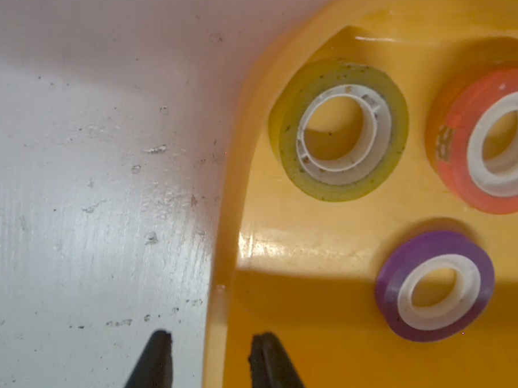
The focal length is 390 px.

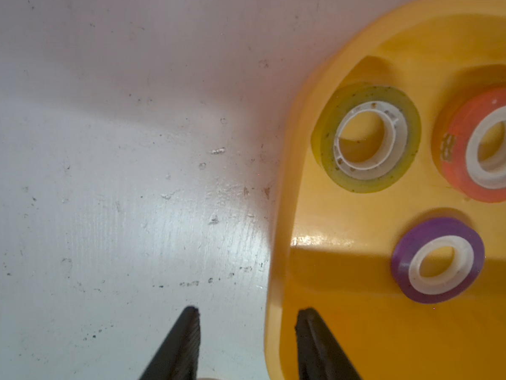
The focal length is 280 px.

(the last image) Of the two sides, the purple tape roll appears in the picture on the right.
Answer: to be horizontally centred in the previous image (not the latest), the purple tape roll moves left.
